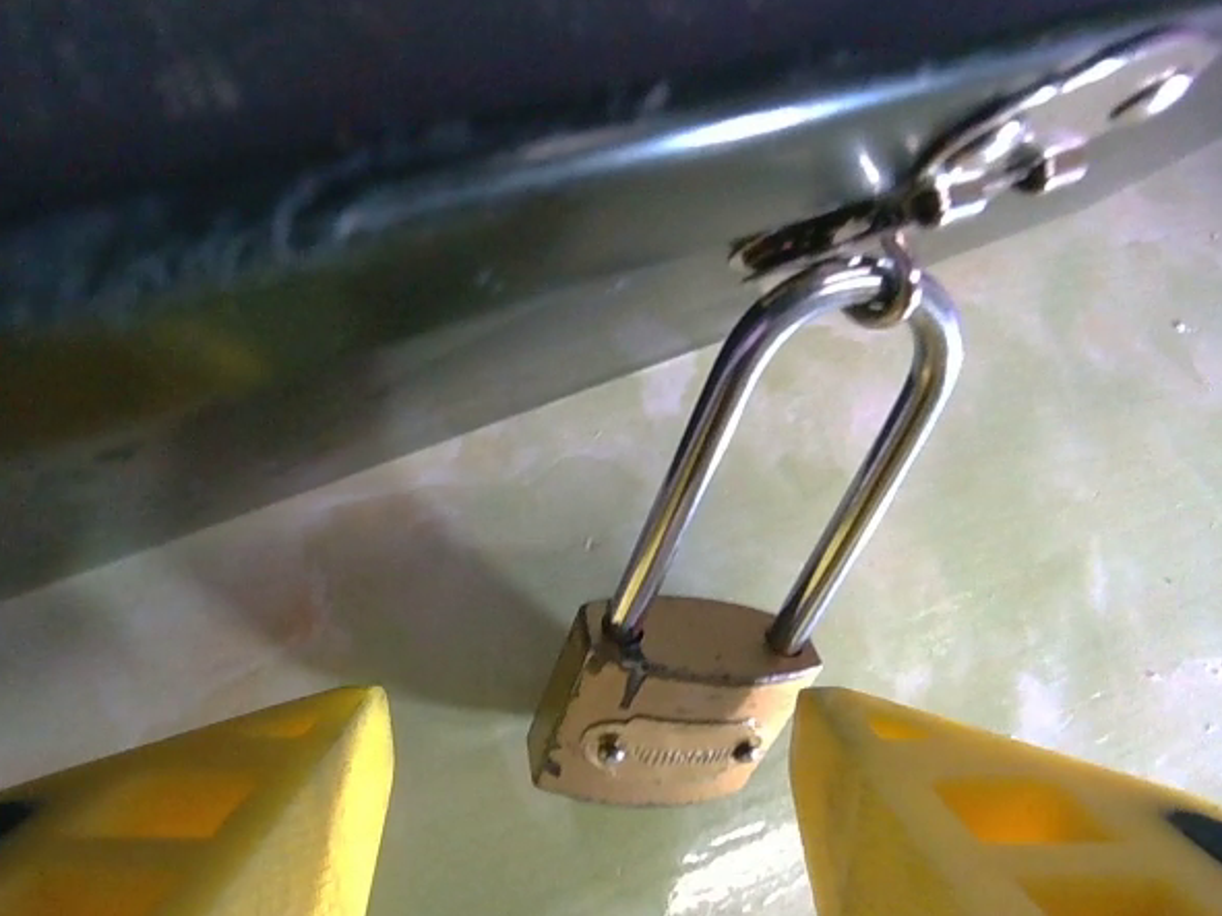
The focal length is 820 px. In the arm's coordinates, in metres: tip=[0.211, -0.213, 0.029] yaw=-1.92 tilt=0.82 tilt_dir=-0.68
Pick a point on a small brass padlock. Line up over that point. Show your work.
Small brass padlock: pixel (675, 722)
Spot straight below the gripper: (590, 677)
Error right in the picture ≈ 0.009 m
Error up in the picture ≈ -0.005 m
Picture right, in the arm's axes = (cos(yaw), sin(yaw)) = (cos(-1.92), sin(-1.92)) = (-0.342, -0.940)
Picture up, in the arm's axes = (-sin(yaw), cos(yaw)) = (0.940, -0.342)
Move = error right × picture right + error up × picture up = 0.009 × (-0.342, -0.940) + (-0.005) × (0.940, -0.342) = (-0.008, -0.007) m
New position = tip + move = (0.211, -0.213) + (-0.008, -0.007) = (0.203, -0.220) m
Length of the move = √((-0.008)² + (-0.007)²) = 0.011 m
Lined up before the move (within 0.02 m)? 0.011 < 0.02, so yes
